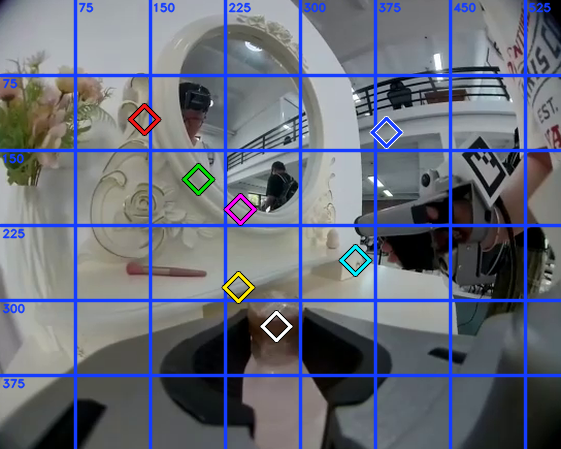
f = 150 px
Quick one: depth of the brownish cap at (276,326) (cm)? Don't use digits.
Eight centimetres.

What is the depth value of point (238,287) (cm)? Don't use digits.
Eighteen centimetres.

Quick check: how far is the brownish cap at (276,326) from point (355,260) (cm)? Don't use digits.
Forty-seven centimetres.

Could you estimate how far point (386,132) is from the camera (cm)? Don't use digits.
Two hundred twenty-nine centimetres.

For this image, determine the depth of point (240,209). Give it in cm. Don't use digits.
Thirty centimetres.

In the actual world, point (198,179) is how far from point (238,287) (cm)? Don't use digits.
Nineteen centimetres.

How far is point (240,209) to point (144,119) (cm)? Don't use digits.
Twenty-four centimetres.

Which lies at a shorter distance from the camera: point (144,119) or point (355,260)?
Point (144,119).

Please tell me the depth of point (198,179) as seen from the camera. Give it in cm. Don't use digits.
Twenty-four centimetres.

